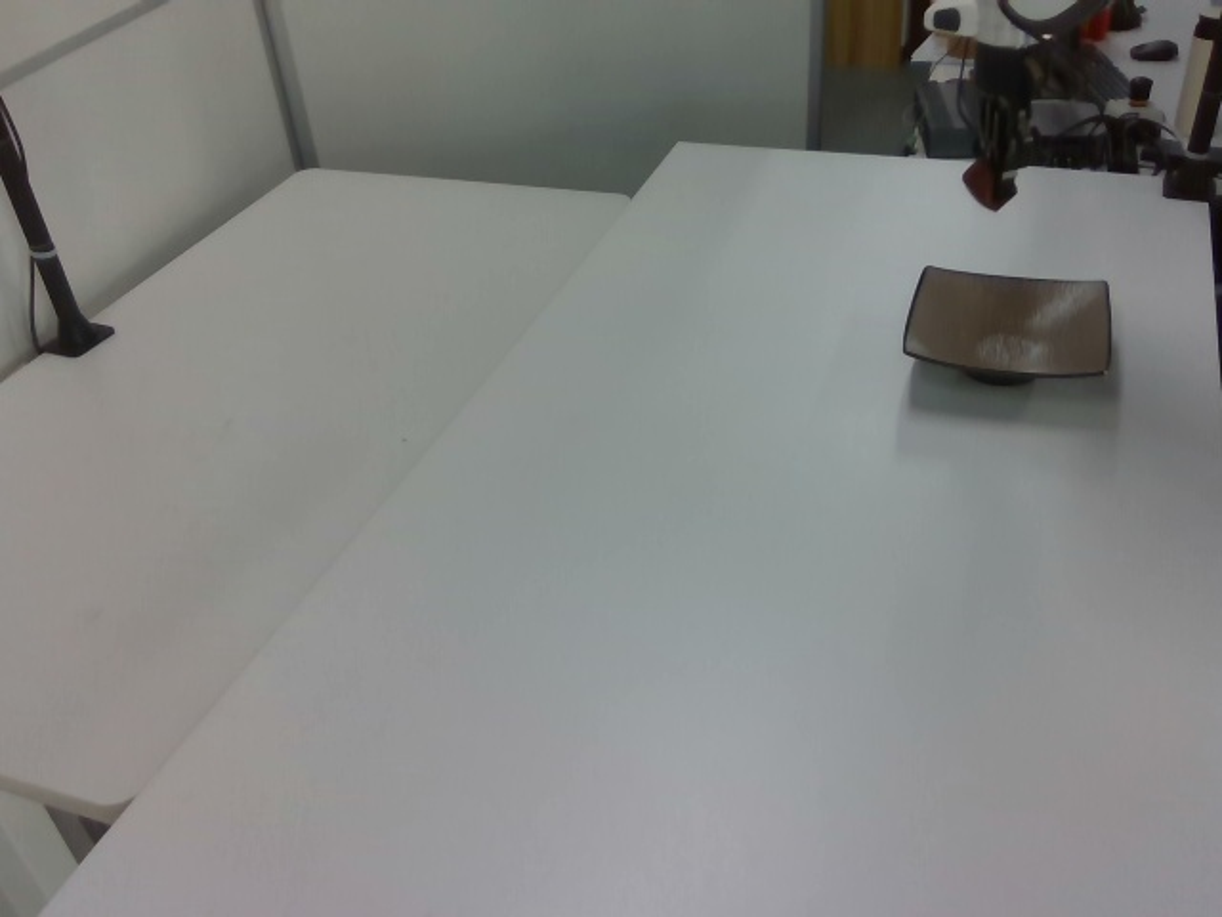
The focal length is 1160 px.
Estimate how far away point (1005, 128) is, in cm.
124.1
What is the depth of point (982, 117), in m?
1.30
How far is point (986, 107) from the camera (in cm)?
126.3
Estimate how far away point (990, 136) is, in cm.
128.0
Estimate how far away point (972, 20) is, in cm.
117.8
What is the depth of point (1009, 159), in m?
1.24
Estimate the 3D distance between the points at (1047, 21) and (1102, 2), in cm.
4.7
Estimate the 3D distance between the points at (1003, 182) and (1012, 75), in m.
0.13
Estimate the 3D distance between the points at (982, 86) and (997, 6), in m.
0.09
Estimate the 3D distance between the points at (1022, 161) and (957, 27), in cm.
16.2
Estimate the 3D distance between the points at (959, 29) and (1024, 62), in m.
0.07
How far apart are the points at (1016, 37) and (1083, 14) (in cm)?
14.8
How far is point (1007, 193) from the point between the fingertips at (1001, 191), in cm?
1.9
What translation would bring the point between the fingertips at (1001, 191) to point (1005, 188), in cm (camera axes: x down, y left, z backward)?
0.1, 0.4, 2.4
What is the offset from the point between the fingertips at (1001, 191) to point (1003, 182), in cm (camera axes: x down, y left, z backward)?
-0.4, 0.8, 2.9
